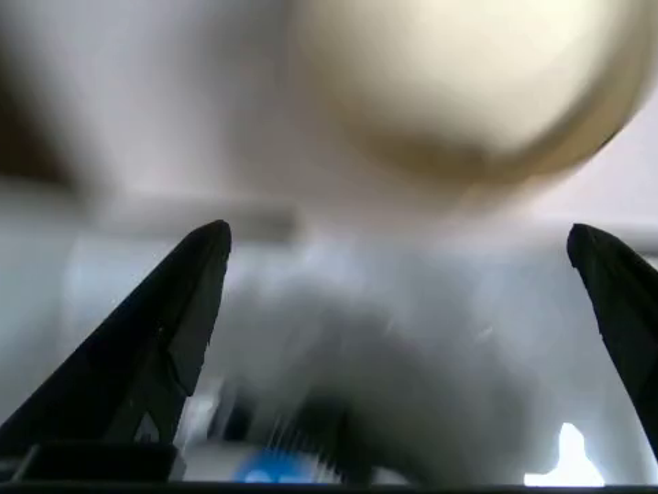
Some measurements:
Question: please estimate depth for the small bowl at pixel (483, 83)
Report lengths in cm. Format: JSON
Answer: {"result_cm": 22.7}

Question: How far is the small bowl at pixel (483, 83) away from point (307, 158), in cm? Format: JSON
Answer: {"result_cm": 10.3}

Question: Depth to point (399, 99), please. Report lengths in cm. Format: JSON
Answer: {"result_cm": 23.9}

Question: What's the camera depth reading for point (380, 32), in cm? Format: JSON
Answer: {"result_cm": 24.3}

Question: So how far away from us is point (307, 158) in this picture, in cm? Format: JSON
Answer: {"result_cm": 25.4}

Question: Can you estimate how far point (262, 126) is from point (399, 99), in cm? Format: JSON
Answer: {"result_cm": 8.0}

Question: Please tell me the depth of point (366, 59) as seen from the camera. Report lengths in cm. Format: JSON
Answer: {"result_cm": 24.5}

